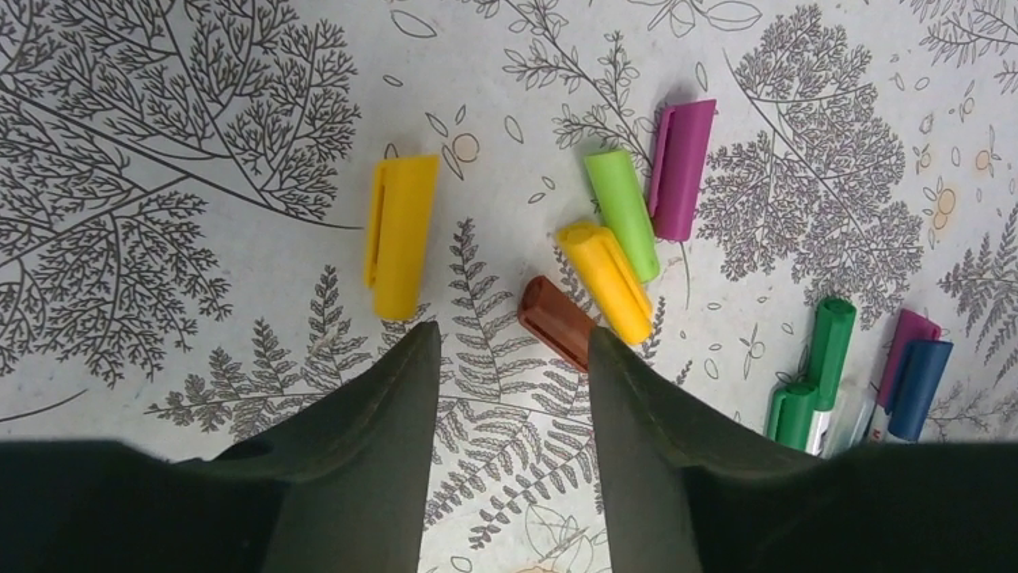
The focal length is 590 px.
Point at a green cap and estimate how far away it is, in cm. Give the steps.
Location: (614, 178)
Endpoints: (605, 153), (648, 281)
Size in pixels = √((648 − 605)² + (281 − 153)²) = 135 px
Actual size ≈ 3.9 cm
Depth = focal length × actual size ÷ size in pixels = 590 × 3.9 ÷ 135 = 17.0 cm
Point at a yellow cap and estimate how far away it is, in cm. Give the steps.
Location: (585, 239)
Endpoints: (591, 292), (630, 267)
Size in pixels = √((630 − 591)² + (292 − 267)²) = 46 px
Actual size ≈ 1.3 cm
Depth = focal length × actual size ÷ size in pixels = 590 × 1.3 ÷ 46 = 16.7 cm
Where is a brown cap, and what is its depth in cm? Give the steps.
Location: (554, 318)
Endpoints: (544, 341), (576, 305)
Size in pixels = √((576 − 544)² + (341 − 305)²) = 48 px
Actual size ≈ 1.4 cm
Depth = focal length × actual size ÷ size in pixels = 590 × 1.4 ÷ 48 = 17.2 cm
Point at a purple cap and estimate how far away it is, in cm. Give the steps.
Location: (686, 121)
Endpoints: (664, 237), (690, 104)
Size in pixels = √((690 − 664)² + (237 − 104)²) = 136 px
Actual size ≈ 3.8 cm
Depth = focal length × actual size ÷ size in pixels = 590 × 3.8 ÷ 136 = 16.5 cm
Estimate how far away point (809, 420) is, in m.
0.217
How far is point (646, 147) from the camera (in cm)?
17.3
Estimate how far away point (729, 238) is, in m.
0.194
